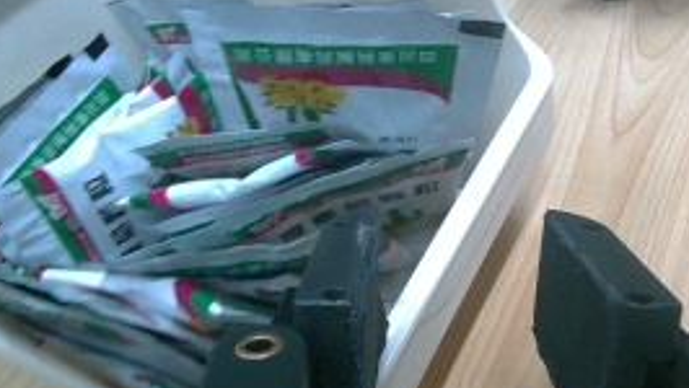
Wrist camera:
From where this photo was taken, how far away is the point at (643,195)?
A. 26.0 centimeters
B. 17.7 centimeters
B. 17.7 centimeters
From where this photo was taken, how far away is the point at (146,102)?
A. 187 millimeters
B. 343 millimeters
A. 187 millimeters
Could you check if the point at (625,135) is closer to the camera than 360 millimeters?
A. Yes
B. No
A. Yes
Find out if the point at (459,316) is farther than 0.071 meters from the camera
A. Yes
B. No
A. Yes
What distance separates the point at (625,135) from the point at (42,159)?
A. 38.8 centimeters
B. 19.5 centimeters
B. 19.5 centimeters
